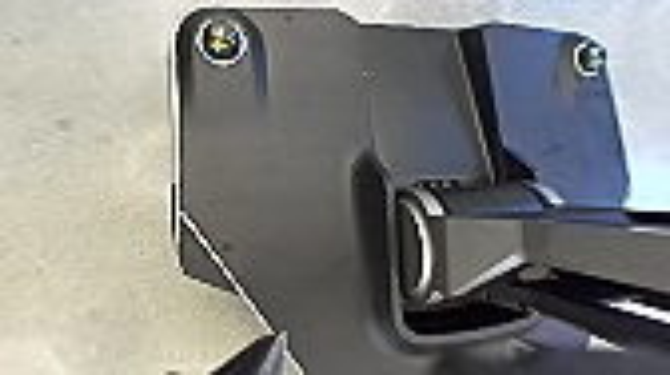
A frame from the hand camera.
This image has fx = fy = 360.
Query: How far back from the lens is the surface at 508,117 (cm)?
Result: about 51.8cm
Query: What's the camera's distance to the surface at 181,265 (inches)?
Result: about 16.8in
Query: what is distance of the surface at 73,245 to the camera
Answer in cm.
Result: about 64.3cm
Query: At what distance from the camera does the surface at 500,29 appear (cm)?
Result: about 53.8cm
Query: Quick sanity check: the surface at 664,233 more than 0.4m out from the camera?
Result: no
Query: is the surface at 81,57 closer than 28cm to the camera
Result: no
